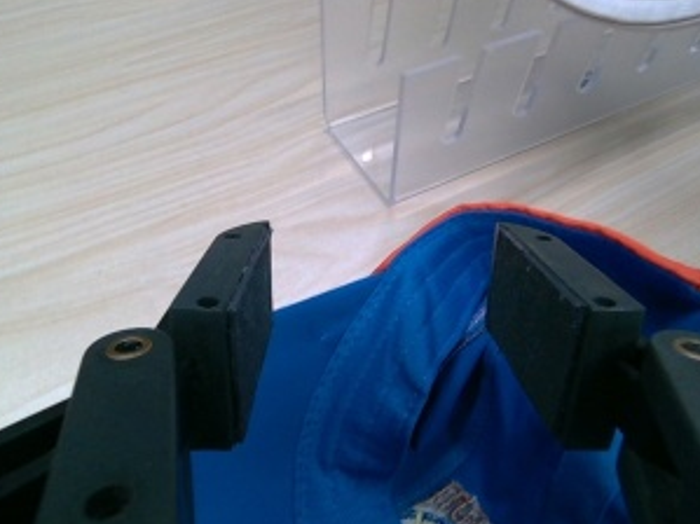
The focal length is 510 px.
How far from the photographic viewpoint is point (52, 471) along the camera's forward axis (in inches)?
2.03

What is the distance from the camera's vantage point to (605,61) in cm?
23.2

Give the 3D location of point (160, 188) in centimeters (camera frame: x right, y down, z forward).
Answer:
(-9.0, -3.5, 24.2)

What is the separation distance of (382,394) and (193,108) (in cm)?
20.5

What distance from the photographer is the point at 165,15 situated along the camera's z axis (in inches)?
13.32

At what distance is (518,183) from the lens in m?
0.244

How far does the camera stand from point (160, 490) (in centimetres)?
5.0

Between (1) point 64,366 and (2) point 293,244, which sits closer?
(1) point 64,366

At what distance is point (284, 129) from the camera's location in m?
0.267

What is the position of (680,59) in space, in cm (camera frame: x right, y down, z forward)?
(17.4, -10.7, 26.6)

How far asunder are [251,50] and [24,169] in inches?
5.73

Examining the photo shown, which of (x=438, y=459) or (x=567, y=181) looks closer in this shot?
(x=438, y=459)

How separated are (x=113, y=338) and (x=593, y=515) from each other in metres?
0.118

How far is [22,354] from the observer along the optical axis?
0.621 ft

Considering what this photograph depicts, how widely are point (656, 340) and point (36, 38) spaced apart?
1.248 ft

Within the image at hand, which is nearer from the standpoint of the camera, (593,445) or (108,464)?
(108,464)

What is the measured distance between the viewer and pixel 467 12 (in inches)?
9.54

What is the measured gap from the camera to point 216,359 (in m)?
0.077

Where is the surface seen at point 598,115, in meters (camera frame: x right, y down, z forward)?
(0.131, -0.077, 0.267)

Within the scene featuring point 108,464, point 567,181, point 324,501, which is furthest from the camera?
point 567,181

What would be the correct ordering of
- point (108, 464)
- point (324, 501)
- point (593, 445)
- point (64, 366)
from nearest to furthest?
1. point (108, 464)
2. point (593, 445)
3. point (324, 501)
4. point (64, 366)

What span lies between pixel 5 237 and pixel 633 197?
287 millimetres

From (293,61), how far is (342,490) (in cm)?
24.7
